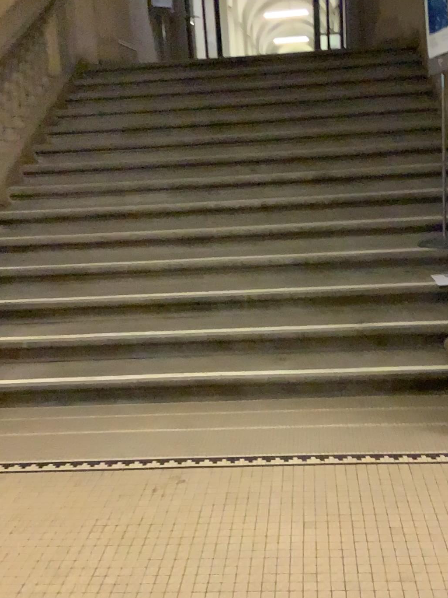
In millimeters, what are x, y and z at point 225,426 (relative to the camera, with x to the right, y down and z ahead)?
(8, 632, 3512)

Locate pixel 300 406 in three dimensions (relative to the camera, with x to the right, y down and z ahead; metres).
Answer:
(0.40, 0.57, 3.69)

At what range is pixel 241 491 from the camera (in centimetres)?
287

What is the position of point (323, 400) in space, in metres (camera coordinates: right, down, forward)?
(0.54, 0.54, 3.76)

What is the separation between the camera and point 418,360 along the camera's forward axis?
3.79 metres

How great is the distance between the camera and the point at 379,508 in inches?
104

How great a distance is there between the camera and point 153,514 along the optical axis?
108 inches

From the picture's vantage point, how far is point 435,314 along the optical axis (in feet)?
13.5

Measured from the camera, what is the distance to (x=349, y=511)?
2.65m

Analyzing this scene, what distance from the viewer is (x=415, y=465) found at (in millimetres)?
2951

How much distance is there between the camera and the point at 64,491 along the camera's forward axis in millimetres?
2961

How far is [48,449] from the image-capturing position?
3.40m
